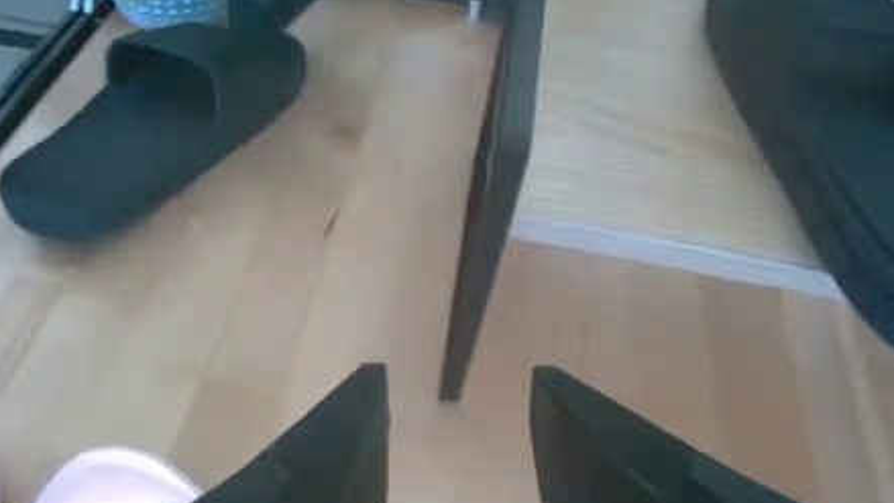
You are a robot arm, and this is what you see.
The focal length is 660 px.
### If they were exactly equal in size, which would fill more of the frame: the pale pink slide at pixel (117, 489) or the black slide at pixel (204, 82)?
(1) the black slide
(2) the pale pink slide
(2) the pale pink slide

### To focus on the pale pink slide at pixel (117, 489) instead of the black slide at pixel (204, 82), should a photographer set the lens nearer or farther?
(1) farther
(2) nearer
(2) nearer

